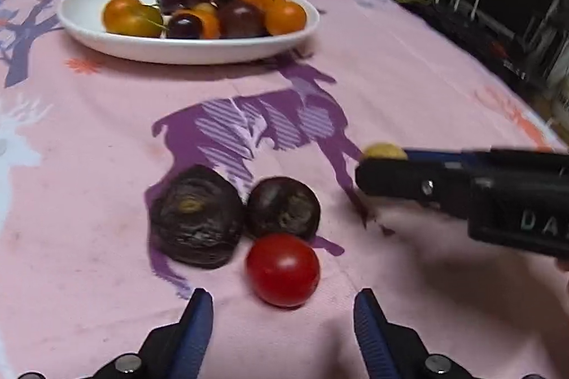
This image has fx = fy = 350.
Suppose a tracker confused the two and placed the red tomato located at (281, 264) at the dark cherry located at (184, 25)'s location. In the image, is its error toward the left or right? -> Left
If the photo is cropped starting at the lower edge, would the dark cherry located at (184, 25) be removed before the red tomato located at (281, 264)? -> No
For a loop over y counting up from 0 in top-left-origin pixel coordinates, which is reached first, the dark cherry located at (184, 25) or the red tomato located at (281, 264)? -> The dark cherry
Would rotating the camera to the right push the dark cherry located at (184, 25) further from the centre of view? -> Yes
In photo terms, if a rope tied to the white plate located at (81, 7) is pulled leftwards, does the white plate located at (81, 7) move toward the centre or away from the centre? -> Away from the centre
